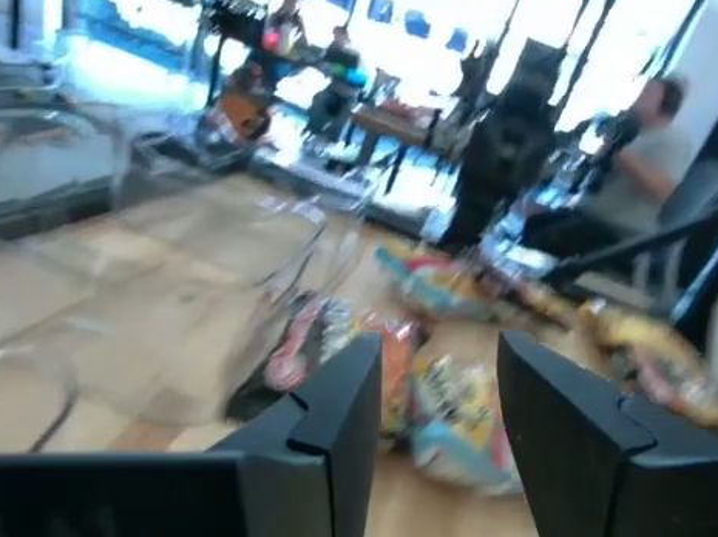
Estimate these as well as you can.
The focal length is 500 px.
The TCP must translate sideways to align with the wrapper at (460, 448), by 32 mm right.
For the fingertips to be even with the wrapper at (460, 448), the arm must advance 158 mm.
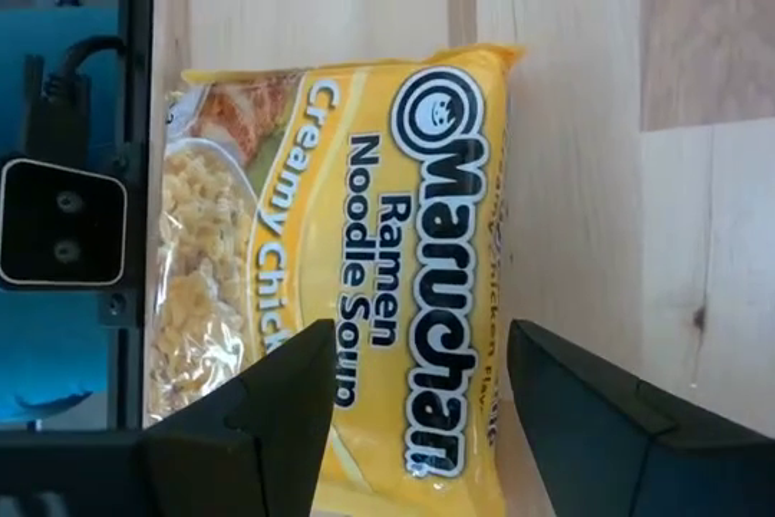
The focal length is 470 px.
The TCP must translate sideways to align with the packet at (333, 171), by 24 mm left.
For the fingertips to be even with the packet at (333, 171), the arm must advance 29 mm.
